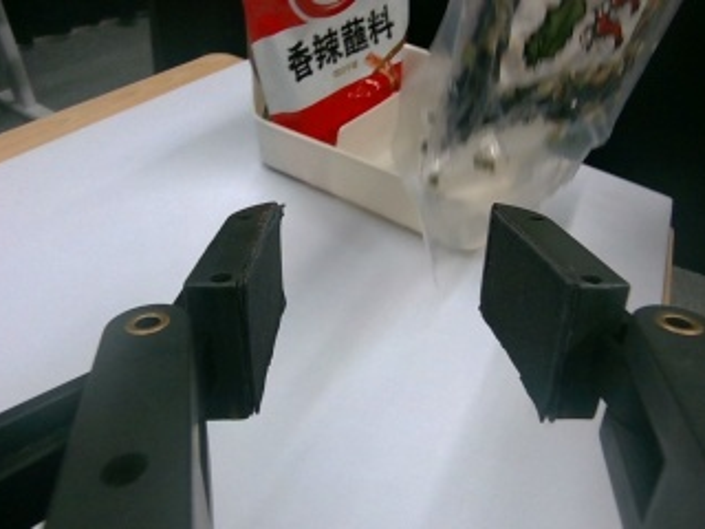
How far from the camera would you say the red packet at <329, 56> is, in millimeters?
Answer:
379 mm.
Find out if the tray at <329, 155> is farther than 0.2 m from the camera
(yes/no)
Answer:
Yes.
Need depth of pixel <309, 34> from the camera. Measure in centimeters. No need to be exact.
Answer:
36 cm.
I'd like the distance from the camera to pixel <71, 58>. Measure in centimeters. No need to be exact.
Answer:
207 cm.
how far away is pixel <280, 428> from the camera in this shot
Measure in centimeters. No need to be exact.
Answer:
25 cm.
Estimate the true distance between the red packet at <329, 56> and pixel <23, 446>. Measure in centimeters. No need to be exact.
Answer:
37 cm.
